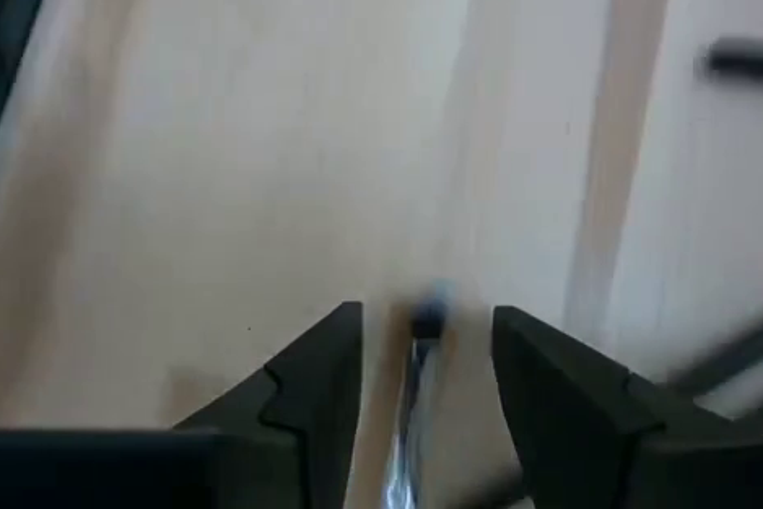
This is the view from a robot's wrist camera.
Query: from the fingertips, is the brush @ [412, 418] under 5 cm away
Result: yes
